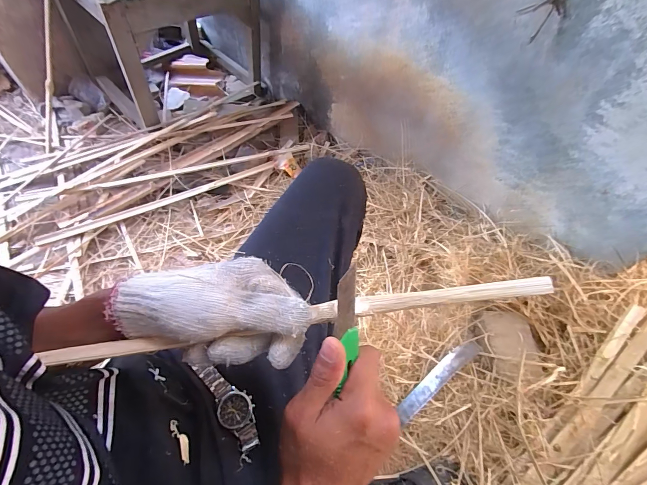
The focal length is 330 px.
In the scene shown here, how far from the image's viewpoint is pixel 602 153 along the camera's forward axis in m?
0.666

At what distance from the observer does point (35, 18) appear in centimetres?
106.8

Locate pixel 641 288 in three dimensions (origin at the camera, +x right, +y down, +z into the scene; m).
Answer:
(0.699, 0.101, 0.735)

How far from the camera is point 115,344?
0.264m

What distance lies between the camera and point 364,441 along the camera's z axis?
0.727 feet

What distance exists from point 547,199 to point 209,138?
39.72 inches

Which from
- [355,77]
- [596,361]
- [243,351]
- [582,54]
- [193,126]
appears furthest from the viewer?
[193,126]

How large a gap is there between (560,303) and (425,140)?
530 mm

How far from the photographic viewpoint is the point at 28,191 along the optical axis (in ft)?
3.201

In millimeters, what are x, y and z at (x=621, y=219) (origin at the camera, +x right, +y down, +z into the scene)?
(638, -50, 716)

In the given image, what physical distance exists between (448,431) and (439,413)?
34mm

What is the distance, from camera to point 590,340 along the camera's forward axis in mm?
707

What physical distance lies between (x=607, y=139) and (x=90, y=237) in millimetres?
1203

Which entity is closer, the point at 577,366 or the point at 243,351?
the point at 243,351

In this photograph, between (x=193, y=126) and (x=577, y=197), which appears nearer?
(x=577, y=197)

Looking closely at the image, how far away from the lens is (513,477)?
0.580 meters

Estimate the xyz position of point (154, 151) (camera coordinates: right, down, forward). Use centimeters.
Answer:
(-54.4, -29.3, 107.4)

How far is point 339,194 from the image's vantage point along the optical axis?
44.4 centimetres

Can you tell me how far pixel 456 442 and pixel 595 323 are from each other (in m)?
0.401

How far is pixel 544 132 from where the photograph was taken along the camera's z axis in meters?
0.720

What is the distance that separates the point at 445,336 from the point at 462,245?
255 millimetres

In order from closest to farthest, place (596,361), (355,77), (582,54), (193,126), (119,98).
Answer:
1. (582,54)
2. (596,361)
3. (355,77)
4. (193,126)
5. (119,98)

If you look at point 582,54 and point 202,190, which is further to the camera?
point 202,190
